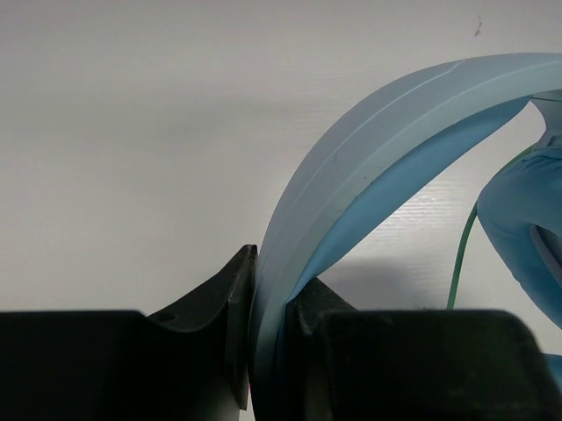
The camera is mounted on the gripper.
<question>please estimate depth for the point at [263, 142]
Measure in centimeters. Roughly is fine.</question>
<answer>31 centimeters.</answer>
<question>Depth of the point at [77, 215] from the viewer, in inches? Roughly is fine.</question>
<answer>11 inches.</answer>
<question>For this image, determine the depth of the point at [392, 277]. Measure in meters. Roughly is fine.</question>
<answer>0.29 meters.</answer>
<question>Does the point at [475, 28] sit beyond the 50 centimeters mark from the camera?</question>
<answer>No.</answer>
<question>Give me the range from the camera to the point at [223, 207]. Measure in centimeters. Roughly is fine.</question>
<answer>29 centimeters.</answer>
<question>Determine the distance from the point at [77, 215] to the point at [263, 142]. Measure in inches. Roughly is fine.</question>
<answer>7 inches.</answer>
